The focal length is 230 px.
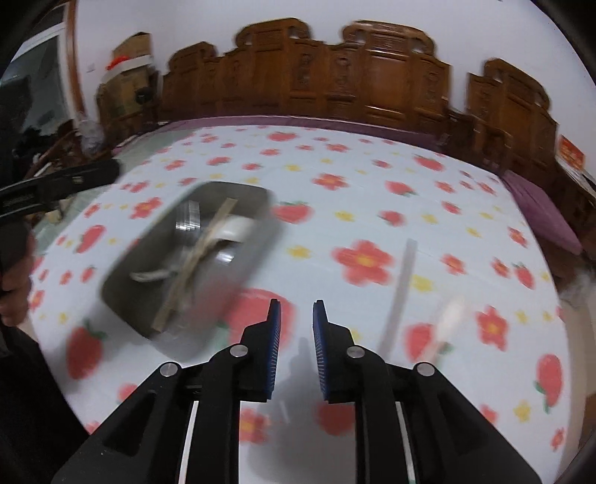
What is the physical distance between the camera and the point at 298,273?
24.6cm

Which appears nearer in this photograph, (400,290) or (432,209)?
(400,290)

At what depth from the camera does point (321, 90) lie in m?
1.041

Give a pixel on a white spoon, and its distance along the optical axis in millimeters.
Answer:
(447, 324), 190 millimeters

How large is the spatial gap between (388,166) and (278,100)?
3.488 feet

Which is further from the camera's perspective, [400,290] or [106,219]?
[106,219]

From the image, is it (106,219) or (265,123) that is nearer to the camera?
(106,219)

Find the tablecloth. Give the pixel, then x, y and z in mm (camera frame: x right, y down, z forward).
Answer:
(335, 223), at (52, -37, 301)

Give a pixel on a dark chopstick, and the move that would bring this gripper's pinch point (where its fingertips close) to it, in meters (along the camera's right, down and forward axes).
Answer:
(400,290), offset (0.110, 0.006, 0.095)

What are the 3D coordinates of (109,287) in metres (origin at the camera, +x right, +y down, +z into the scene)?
(-0.196, 0.037, 0.178)

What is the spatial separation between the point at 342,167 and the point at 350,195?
0.103 m

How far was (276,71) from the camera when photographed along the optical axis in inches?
41.50

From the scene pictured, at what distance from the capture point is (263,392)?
0.208ft

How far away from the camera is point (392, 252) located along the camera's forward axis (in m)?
0.264

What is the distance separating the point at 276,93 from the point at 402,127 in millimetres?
749

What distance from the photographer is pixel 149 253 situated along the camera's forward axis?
0.761ft

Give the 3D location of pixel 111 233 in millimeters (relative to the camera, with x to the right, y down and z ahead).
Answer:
(-331, -33, 312)

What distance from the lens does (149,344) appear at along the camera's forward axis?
0.184m

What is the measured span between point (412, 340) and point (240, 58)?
1.668 meters

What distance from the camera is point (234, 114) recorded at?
128.4 centimetres
